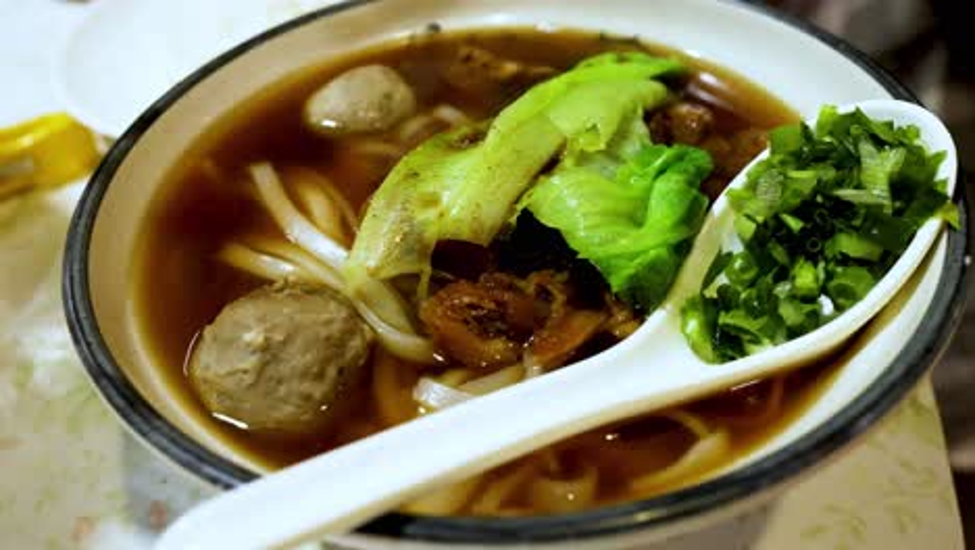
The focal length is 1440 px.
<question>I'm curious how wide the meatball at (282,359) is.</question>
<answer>roughly 4 centimetres</answer>
